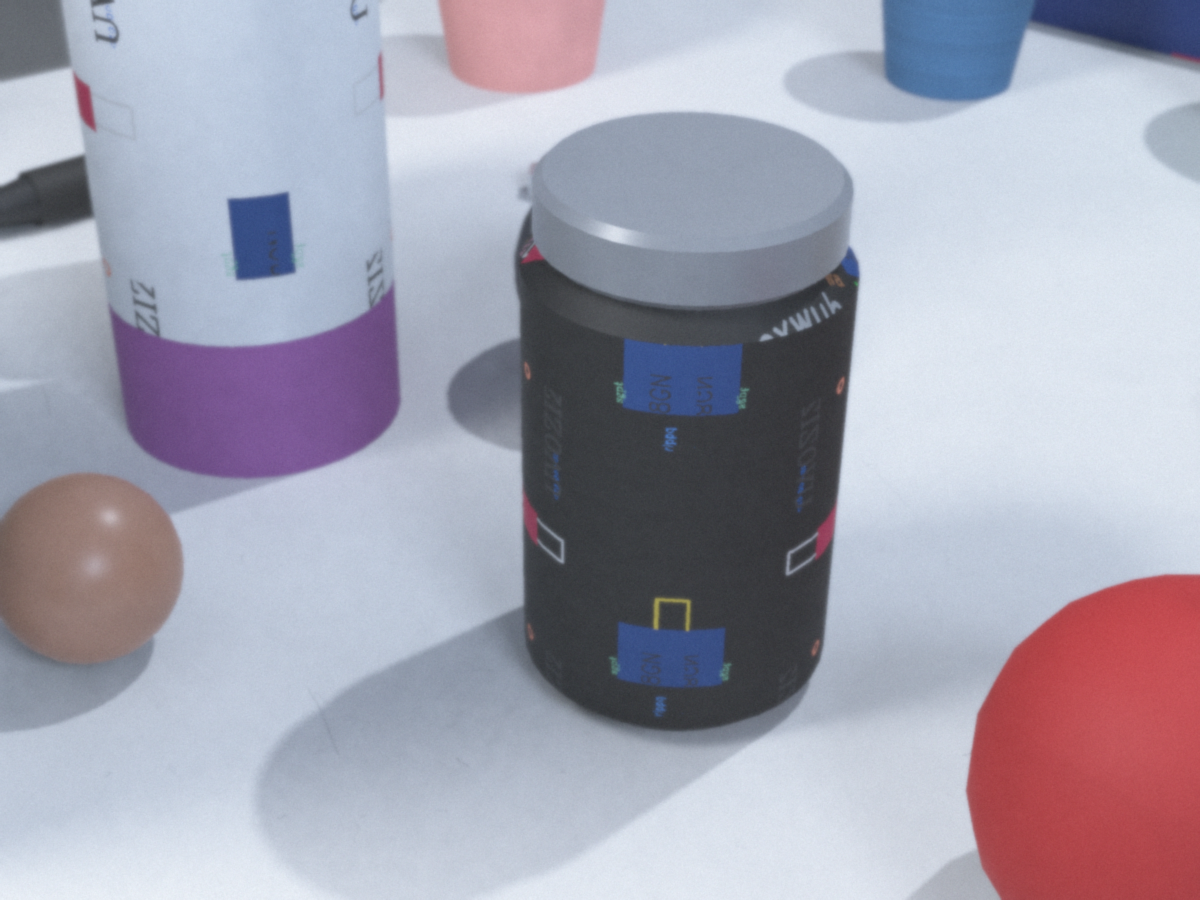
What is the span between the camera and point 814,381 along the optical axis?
1.175 feet

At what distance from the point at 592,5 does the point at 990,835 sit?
17.56 inches

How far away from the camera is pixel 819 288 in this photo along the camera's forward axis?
354 millimetres

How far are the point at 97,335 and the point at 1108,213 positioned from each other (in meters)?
0.33

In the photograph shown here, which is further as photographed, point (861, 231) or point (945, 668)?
point (861, 231)

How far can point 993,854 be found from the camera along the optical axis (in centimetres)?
32.6

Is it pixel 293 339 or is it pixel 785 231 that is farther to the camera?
pixel 293 339

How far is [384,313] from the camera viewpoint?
48.7 cm

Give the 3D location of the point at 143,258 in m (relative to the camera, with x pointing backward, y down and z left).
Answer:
(-0.454, -0.047, 0.112)

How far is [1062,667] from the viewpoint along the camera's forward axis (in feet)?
1.05

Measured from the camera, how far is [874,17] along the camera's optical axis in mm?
782

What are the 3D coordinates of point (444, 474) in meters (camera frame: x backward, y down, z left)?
(-0.486, 0.006, 0.041)

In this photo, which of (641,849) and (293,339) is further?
(293,339)

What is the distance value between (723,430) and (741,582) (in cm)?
3.8

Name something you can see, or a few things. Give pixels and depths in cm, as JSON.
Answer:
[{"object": "ball", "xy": [87, 568], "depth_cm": 39.3}]

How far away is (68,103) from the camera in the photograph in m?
0.69

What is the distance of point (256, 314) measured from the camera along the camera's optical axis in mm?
457

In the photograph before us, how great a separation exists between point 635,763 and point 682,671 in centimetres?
2.4
